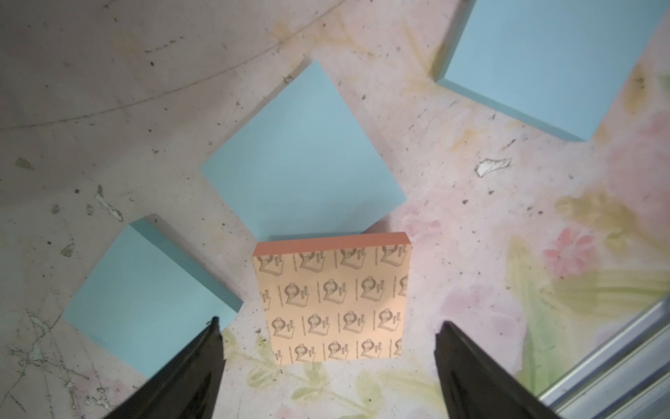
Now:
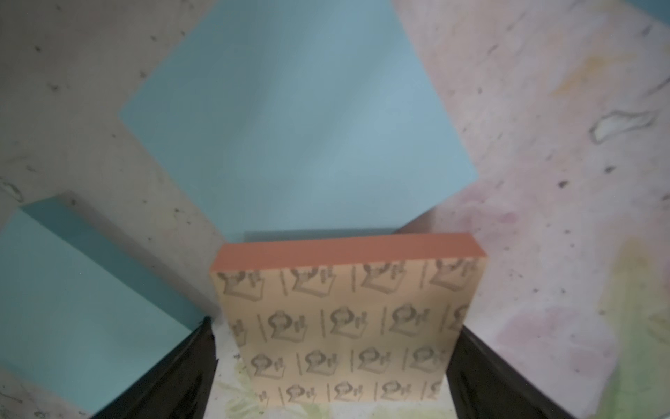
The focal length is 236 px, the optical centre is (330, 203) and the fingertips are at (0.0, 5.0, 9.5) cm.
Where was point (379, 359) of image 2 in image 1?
[357, 320]
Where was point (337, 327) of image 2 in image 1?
[328, 295]
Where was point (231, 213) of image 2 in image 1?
[261, 224]
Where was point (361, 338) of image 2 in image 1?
[343, 303]
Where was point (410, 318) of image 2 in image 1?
[373, 287]
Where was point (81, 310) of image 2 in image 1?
[155, 294]
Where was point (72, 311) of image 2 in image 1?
[148, 295]
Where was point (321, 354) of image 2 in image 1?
[318, 317]
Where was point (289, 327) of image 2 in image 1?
[297, 295]
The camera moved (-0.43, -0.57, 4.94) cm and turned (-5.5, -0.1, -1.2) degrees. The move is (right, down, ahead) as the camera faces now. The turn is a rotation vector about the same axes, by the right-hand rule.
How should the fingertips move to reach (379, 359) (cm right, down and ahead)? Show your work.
In image 1: (357, 320)
Lens distortion: small
Corrected for the turn = (357, 320) rotated by (5.5, 0.1, 1.2) degrees = (354, 294)
Parallax in y = 294 - 359 = -65 px
Pixels from centre = 294 - 203 = 91 px
Depth = (focal length * move down - pixels from centre * move ahead) / parallax = (236 * (-0.57) - 91 * 4.94) / (-65) = (-134.52 - 449.54) / (-65) = -584.06 / (-65) = 9.0 cm
Right of the camera ≈ 1.9 cm
Down from the camera ≈ 5.6 cm
From the fingertips = (right, down, depth) - fingertips = (1.9, 5.6, 9.0) - (0.0, 5.0, 9.5) = (1.9, 0.6, -0.5) cm
Between the fingers? yes
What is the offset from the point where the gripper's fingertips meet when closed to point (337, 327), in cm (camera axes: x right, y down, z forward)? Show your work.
In image 1: (328, 295)
Lens distortion: small
Corrected for the turn = (328, 295) rotated by (5.5, 0.1, 1.2) degrees = (327, 270)
Parallax in y = 270 - 327 = -57 px
Pixels from centre = 270 - 203 = 67 px
Depth = (focal length * move down - pixels from centre * move ahead) / parallax = (236 * (-0.57) - 67 * 4.94) / (-57) = (-134.52 - 330.98) / (-57) = -465.5 / (-57) = 8.2 cm
Right of the camera ≈ 0.2 cm
Down from the camera ≈ 4.0 cm
From the fingertips = (right, down, depth) - fingertips = (0.2, 4.0, 8.2) - (0.0, 5.0, 9.5) = (0.2, -1.0, -1.3) cm
Between the fingers? maybe
